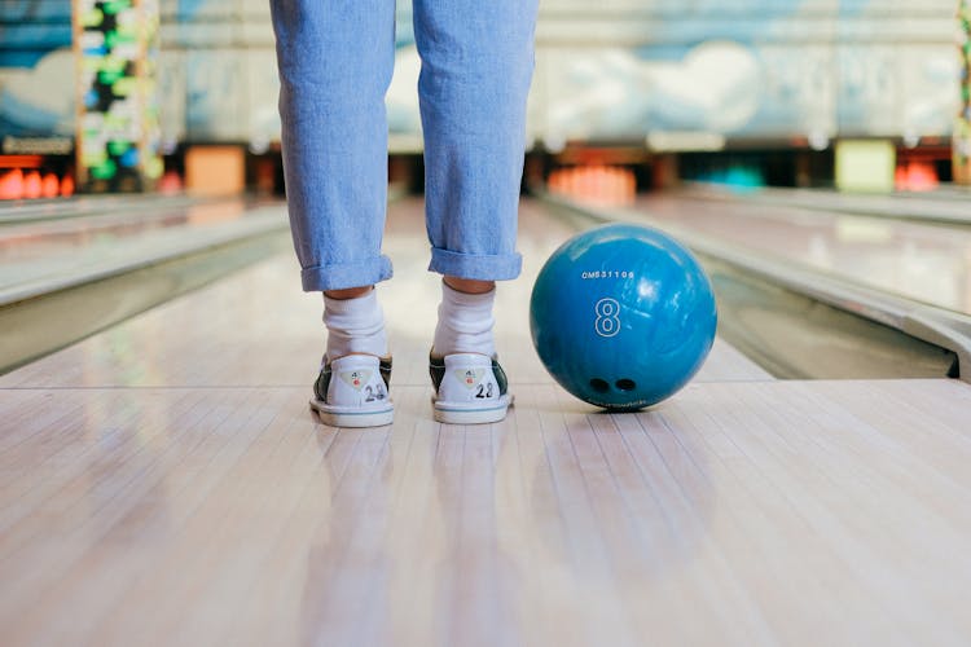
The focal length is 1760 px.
Q1. Give an estimate of the overall length of the rolled jeans cuff at pixel (475, 265).
A. 0.5 ft
B. 0.8 ft
C. 0.3 ft
A1. C

Q2. How wide is the white sock at pixel (465, 324), for grasping purposes?
A2. 0.2 ft.

Q3. Can I get the width of the blue bowling ball at pixel (622, 316)?
A. 0.7 ft
B. 0.3 ft
A3. A

